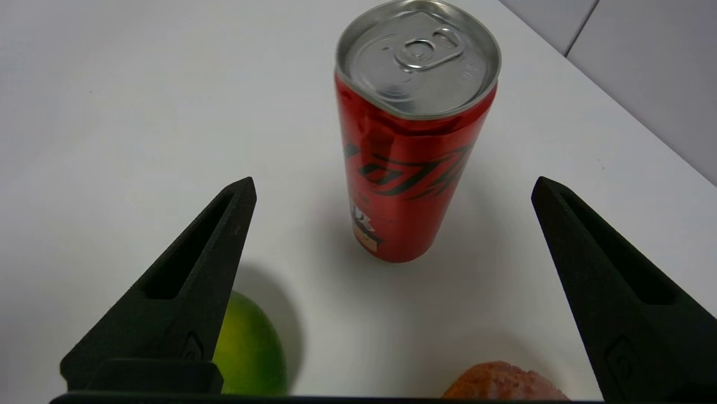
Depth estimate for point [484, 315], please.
0.236 metres
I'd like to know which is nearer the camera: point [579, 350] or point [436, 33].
Point [436, 33]
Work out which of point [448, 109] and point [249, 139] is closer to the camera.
Point [448, 109]
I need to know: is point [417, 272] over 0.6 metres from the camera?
No
